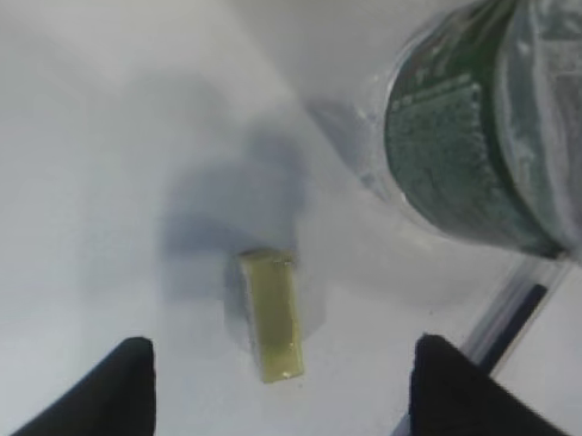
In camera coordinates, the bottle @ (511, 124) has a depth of 9 cm.
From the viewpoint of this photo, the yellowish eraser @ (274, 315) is 15 cm away.
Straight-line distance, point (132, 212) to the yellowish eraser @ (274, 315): 5 cm.
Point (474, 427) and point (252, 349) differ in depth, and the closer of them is point (474, 427).
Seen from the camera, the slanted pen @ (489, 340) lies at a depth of 18 cm.
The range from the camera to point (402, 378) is 18 cm.
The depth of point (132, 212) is 16 cm.
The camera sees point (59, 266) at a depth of 16 cm.
